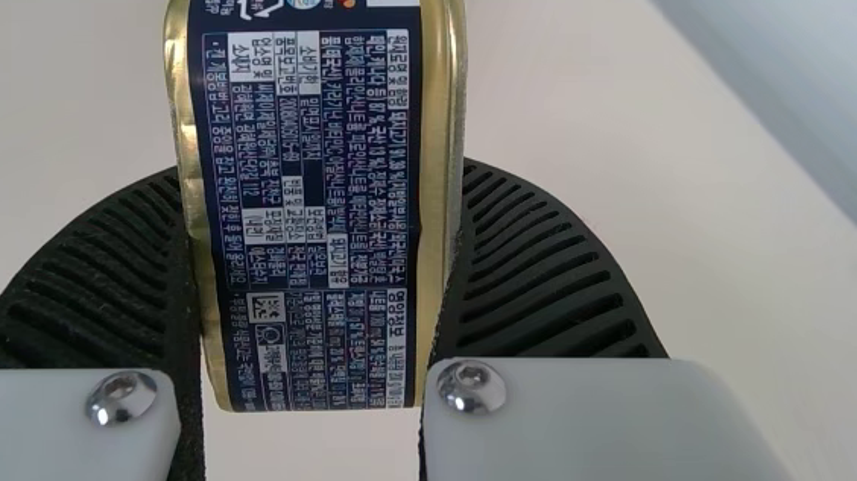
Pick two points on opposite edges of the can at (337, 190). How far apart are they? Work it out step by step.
Actual size ≈ 4.5 cm
Edge pixels: (181, 199), (460, 184)
Size in the image = √((460 - 181)² + (199 - 184)²) = 279 px
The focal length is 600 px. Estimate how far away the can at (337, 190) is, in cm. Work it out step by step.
Depth = focal length × actual size / size in the image = 600 × 4.5 / 279 = 9.7 cm
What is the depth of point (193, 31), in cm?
8.8
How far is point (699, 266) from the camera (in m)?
0.38
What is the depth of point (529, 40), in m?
0.42
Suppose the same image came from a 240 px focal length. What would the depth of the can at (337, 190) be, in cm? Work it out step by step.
Depth = focal length × actual size / size in the image = 240 × 4.5 / 279 = 3.9 cm
